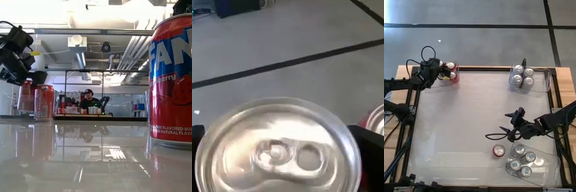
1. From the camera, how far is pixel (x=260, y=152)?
About 8.4 cm from the camera.
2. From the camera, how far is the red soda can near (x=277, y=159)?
About 8.2 cm from the camera.
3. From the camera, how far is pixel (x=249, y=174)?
About 8.0 cm from the camera.
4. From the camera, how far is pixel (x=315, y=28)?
About 218.9 cm from the camera.
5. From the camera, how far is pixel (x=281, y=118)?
About 9.5 cm from the camera.
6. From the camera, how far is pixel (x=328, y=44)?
About 199.9 cm from the camera.
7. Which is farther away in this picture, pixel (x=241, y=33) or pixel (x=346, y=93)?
My answer is pixel (x=241, y=33).
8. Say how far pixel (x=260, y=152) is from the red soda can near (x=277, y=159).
Close to 0.6 cm.
